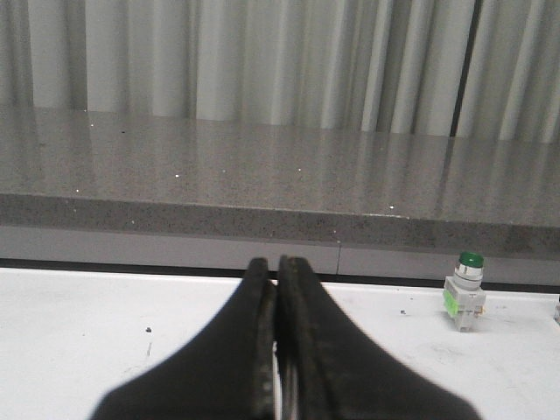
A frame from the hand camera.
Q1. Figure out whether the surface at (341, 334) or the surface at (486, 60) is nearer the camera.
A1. The surface at (341, 334).

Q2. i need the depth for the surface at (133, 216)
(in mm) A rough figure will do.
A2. 515 mm.

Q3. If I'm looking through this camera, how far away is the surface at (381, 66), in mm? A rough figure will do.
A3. 1083 mm.

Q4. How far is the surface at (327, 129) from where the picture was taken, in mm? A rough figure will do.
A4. 1111 mm.

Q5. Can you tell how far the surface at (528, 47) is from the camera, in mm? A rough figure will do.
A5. 1070 mm.

